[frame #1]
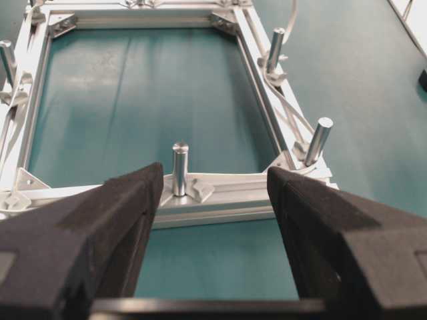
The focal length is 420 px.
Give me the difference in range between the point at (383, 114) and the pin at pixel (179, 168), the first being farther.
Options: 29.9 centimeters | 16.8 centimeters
16.8 centimeters

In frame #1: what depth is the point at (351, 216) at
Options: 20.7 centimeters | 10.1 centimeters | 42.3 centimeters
10.1 centimeters

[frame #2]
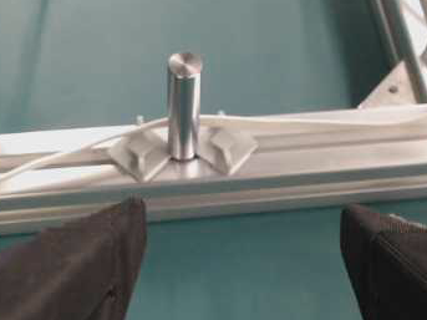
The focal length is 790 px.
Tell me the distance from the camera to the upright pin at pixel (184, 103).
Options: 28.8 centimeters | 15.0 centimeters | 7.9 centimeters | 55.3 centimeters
28.8 centimeters

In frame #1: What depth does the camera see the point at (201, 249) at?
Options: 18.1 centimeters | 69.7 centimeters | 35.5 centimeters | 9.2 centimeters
35.5 centimeters

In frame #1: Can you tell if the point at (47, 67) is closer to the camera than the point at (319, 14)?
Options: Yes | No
Yes

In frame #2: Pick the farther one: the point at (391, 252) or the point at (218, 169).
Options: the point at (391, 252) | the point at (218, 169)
the point at (218, 169)

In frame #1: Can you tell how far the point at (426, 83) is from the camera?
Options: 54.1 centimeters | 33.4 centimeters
54.1 centimeters

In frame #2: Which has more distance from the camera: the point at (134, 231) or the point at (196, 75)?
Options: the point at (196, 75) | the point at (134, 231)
the point at (196, 75)

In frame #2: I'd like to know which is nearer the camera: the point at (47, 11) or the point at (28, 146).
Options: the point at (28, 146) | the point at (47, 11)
the point at (28, 146)

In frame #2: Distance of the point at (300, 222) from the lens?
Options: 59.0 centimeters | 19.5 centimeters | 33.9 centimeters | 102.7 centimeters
33.9 centimeters

